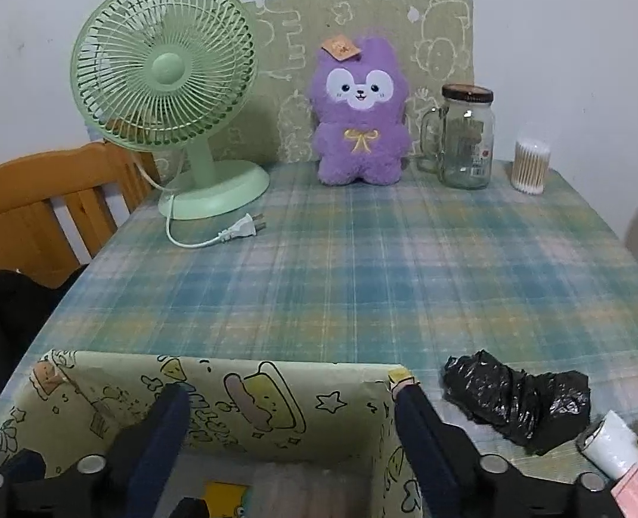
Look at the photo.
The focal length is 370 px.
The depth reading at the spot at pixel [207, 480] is 18.0 cm.
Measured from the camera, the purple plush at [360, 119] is 46.3 cm away.
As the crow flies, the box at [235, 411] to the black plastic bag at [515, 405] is 16.8 cm.
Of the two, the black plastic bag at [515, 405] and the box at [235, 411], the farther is the black plastic bag.
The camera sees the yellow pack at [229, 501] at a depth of 15.2 cm.
